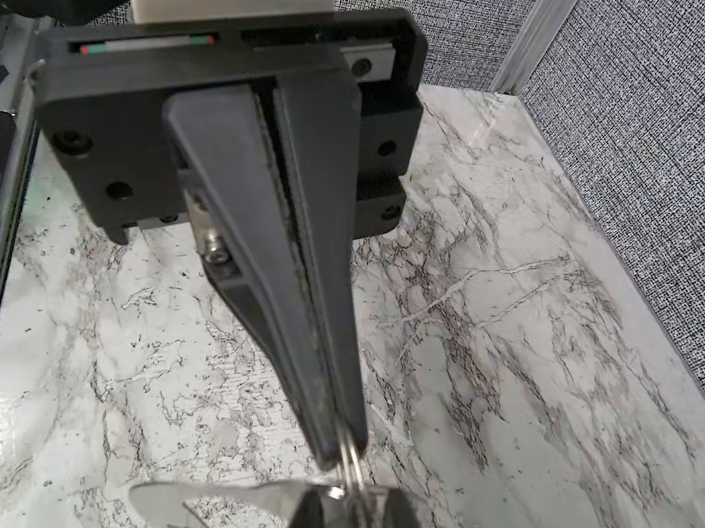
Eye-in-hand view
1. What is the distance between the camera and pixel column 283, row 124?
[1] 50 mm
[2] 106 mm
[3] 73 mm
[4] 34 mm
2
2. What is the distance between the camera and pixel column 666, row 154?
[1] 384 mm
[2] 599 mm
2
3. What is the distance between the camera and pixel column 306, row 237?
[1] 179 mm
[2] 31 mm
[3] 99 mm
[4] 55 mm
3
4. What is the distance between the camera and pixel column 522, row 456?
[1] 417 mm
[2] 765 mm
1
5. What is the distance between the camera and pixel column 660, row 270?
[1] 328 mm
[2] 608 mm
2
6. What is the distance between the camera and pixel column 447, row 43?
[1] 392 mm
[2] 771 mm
2
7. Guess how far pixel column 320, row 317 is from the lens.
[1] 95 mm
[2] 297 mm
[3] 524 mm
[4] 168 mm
1
